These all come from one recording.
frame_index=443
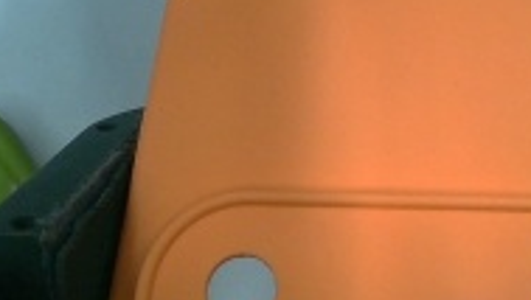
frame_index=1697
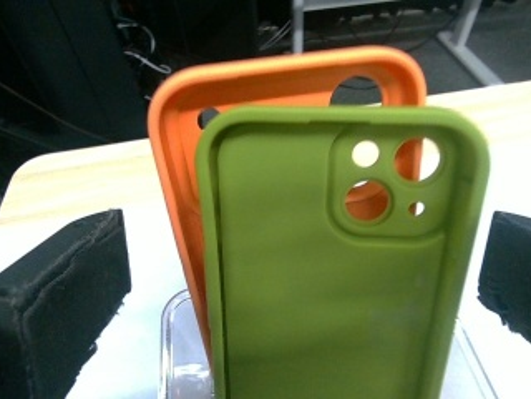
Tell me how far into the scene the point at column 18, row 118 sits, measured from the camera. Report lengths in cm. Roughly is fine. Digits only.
109

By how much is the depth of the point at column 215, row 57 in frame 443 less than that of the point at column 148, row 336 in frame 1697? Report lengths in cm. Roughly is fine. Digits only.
12

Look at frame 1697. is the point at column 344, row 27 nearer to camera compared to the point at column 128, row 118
Nope.

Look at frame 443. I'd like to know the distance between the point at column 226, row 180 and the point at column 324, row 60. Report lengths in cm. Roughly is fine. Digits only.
2

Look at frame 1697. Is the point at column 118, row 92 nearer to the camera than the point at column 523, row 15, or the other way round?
point at column 118, row 92

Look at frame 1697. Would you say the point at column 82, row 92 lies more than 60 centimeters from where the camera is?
Yep.

